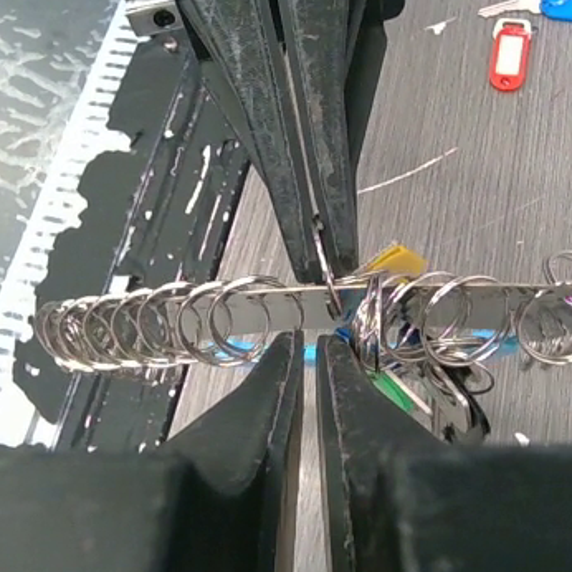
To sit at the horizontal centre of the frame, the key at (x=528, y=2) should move left.
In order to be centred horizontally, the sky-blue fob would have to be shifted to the left.
